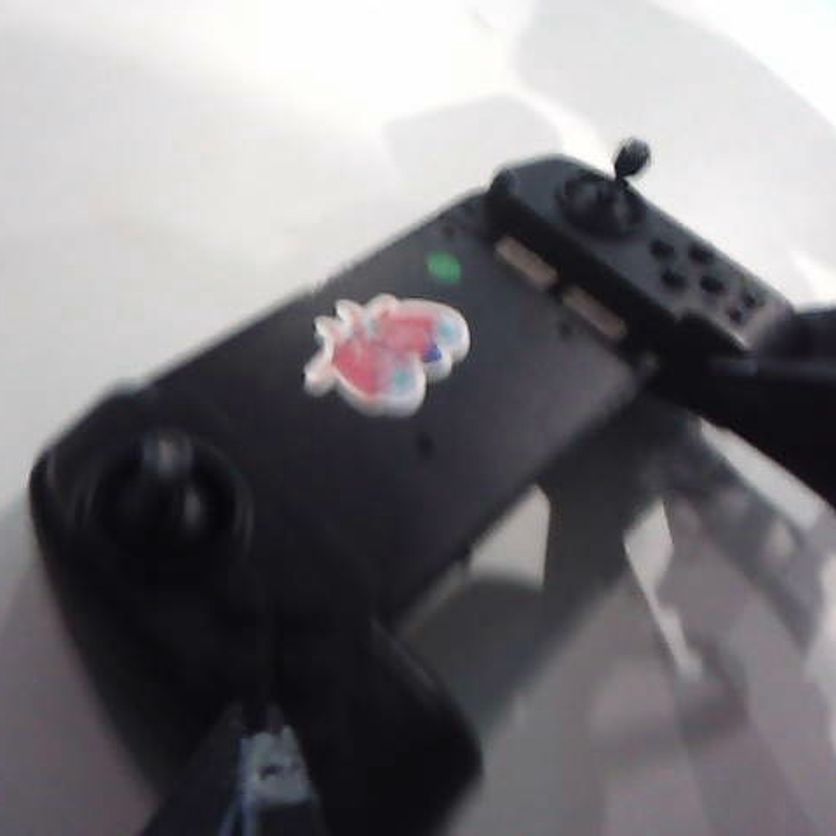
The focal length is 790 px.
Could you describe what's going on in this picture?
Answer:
A black game controller with a thumbstick at each end is seen close up over a pale surface, with a colourful sticker on its flat middle part. Dark gripper parts reach in from the edges, and the picture is rather blurry with shadows on the surface.
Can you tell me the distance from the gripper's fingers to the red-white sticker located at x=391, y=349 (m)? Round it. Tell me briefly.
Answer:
0.13 m away.
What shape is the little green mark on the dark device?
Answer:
It looks like a small, roughly round dot.
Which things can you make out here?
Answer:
I can see a black game controller with thumbsticks and buttons, a pink and white sticker, a green dot, dark gripper parts and a pale surface.
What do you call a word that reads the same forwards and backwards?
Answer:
A palindrome
